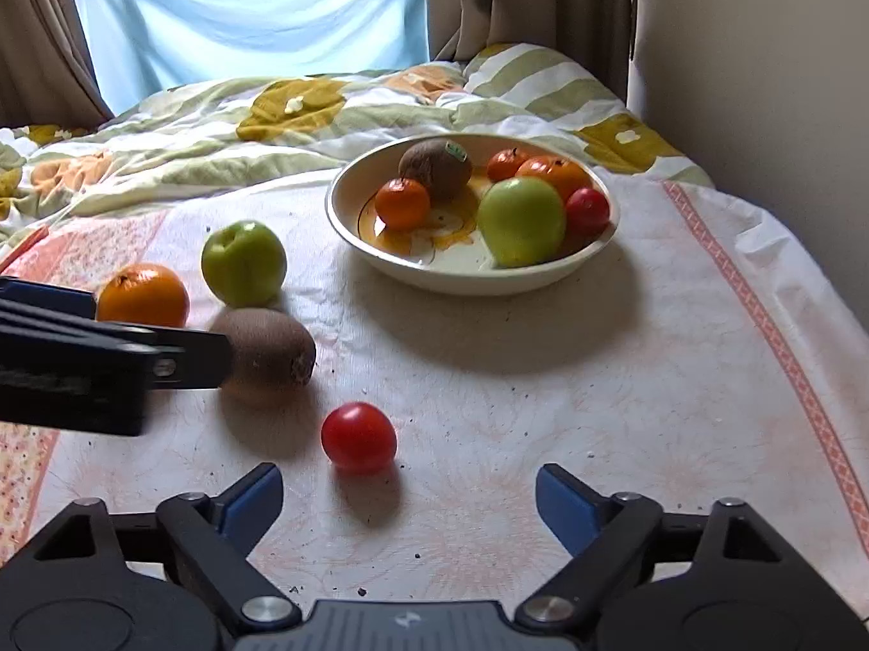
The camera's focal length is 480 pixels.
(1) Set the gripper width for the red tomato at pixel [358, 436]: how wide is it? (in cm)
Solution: 3.0 centimeters.
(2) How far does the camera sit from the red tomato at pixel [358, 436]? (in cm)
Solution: 20.0 centimeters.
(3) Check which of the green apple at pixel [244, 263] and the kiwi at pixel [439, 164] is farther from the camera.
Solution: The kiwi.
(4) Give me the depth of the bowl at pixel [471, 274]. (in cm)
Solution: 24.3 centimeters.
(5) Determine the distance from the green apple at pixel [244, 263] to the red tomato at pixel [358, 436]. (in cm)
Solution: 13.0 centimeters.
